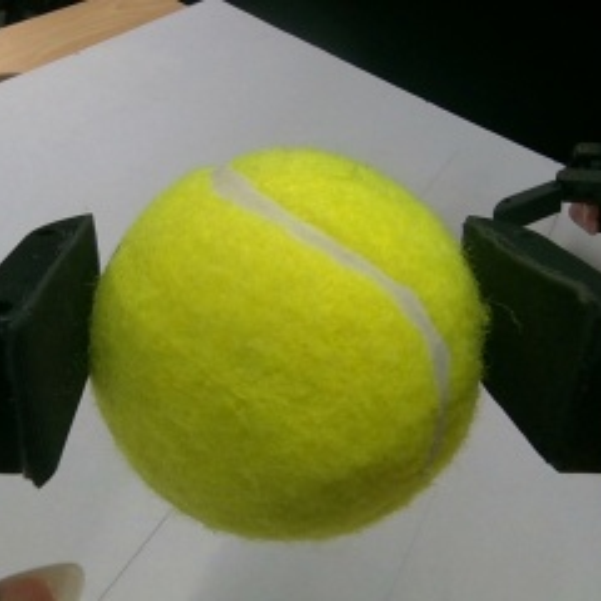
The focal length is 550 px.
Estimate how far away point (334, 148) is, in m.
0.43
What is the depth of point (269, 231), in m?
0.08
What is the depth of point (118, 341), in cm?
9.0
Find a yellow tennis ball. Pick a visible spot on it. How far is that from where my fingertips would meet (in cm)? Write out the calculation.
Where the fingertips would meet: pixel (267, 277), depth ≈ 10.8 cm
Yellow tennis ball: pixel (284, 341), depth ≈ 7.8 cm
Forward = object depth − fingertip depth = 7.8 − 10.8 = -3.0 cm
Right of the fingertips ≈ 0.1 cm
Down from the fingertips ≈ 1.0 cm
Distance = √(forward² + right² + down²) = √((-3.0)² + 0.1² + 1.0²) = 3.2 cm
